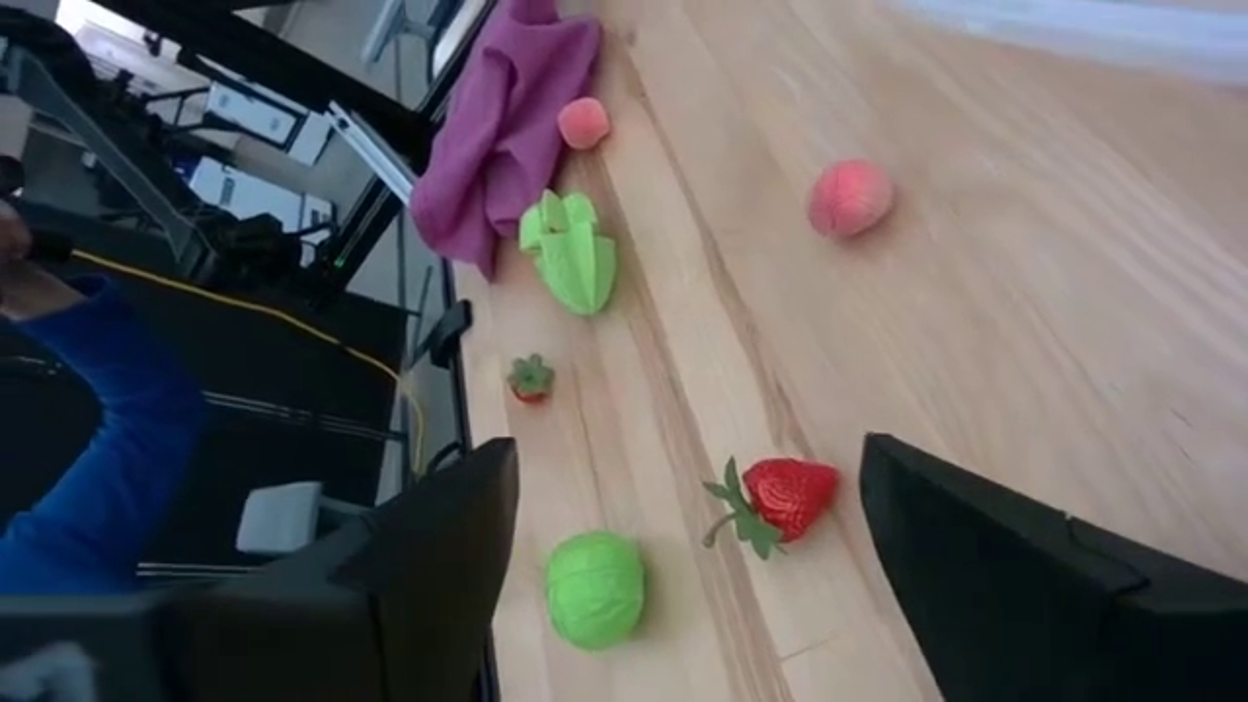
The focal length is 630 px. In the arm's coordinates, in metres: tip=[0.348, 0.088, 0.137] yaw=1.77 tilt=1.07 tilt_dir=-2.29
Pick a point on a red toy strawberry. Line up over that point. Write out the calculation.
Red toy strawberry: at (790, 486)
Spot straight below the gripper: (999, 535)
Gap right in the picture ~ -0.056 m
Gap up in the picture ~ 0.020 m
Picture right, in the arm's axes = (cos(yaw), sin(yaw)) = (cos(1.77), sin(1.77)) = (-0.198, 0.980)
Picture up, in the arm's axes = (-sin(yaw), cos(yaw)) = (-0.980, -0.198)
Move = gap right * picture right + gap up * picture up = -0.056 * (-0.198, 0.980) + 0.020 * (-0.980, -0.198) = (-0.009, -0.059) m
New position = tip + move = (0.348, 0.088) + (-0.009, -0.059) = (0.339, 0.029) m
Length of the move = sqrt((-0.009)**2 + (-0.059)**2) = 0.060 m
Lined up already (within 0.02 m)? 0.060 >= 0.02, so no
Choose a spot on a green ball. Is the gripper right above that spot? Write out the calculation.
Green ball: at (595, 572)
Spot straight below the gripper: (999, 535)
Gap right in the picture ~ -0.150 m
Gap up in the picture ~ -0.004 m
Picture right, in the arm's axes = (cos(yaw), sin(yaw)) = (cos(1.77), sin(1.77)) = (-0.198, 0.980)
Picture up, in the arm's axes = (-sin(yaw), cos(yaw)) = (-0.980, -0.198)
Move = gap right * picture right + gap up * picture up = -0.150 * (-0.198, 0.980) + (-0.004) * (-0.980, -0.198) = (0.034, -0.146) m
New position = tip + move = (0.348, 0.088) + (0.034, -0.146) = (0.382, -0.058) m
Length of the move = sqrt(0.034**2 + (-0.146)**2) = 0.150 m
Lined up (within 0.02 m)? 0.150 >= 0.02, so no
